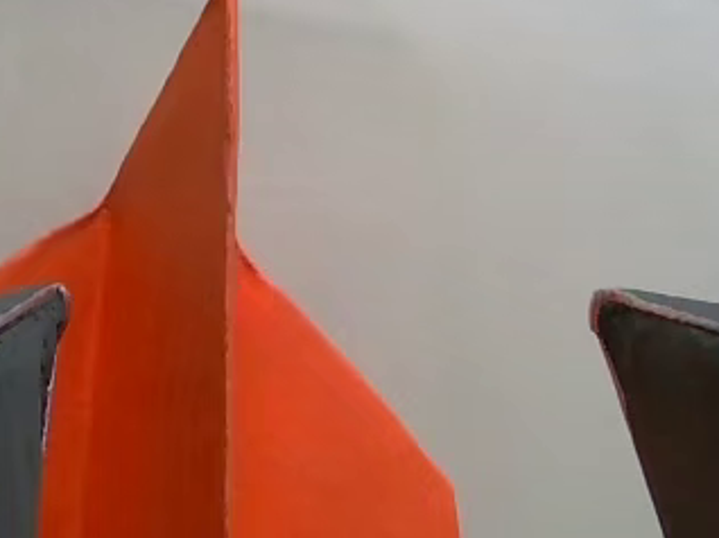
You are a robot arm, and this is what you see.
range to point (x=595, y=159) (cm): 23
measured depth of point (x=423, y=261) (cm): 19
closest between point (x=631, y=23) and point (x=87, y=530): point (x=87, y=530)
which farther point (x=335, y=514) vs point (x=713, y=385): point (x=335, y=514)
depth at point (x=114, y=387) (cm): 13
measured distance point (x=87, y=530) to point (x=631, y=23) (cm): 22
